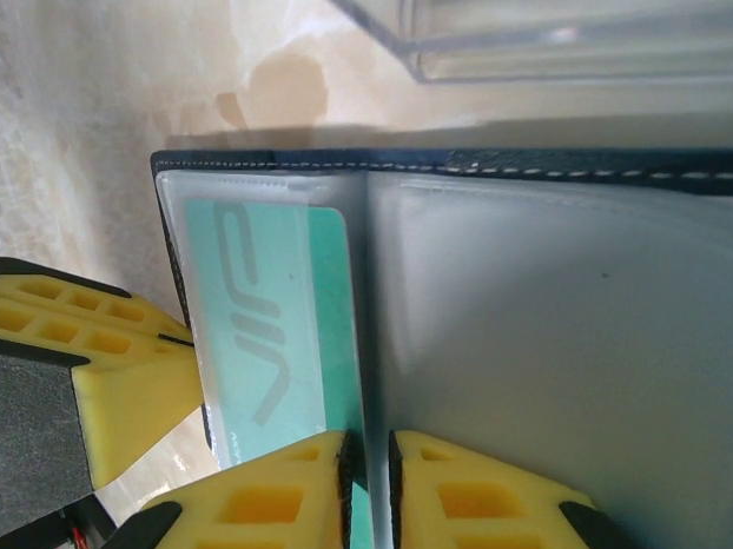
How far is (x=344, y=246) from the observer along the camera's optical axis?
88mm

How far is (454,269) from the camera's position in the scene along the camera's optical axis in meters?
0.079

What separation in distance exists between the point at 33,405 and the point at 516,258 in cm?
11.1

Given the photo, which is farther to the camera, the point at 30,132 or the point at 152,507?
the point at 30,132

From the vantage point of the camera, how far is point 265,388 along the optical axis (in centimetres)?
11.9

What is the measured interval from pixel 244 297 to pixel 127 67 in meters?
0.088

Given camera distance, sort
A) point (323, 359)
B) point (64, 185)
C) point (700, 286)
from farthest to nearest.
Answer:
point (64, 185)
point (323, 359)
point (700, 286)

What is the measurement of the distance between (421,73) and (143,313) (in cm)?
11.5

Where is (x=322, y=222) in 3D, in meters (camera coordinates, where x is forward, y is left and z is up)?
(0.091, 0.009, 0.010)

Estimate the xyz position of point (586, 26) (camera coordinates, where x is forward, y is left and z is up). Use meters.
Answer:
(0.058, -0.028, 0.032)

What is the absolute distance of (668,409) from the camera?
0.199 ft

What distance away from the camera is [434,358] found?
0.087m

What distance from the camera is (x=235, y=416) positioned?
134 millimetres

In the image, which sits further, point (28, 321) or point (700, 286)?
point (28, 321)

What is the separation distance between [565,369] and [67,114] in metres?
0.209

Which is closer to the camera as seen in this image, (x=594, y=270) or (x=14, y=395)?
(x=594, y=270)

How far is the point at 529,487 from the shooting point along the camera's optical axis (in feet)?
0.221

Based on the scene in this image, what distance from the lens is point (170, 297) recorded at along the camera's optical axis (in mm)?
165

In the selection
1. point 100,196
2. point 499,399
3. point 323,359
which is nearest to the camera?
point 499,399

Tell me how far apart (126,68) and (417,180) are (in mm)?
116

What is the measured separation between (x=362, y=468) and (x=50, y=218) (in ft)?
0.758

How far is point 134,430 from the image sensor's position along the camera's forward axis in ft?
0.398

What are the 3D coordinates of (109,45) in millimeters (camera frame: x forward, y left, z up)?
(149, 83, 74)
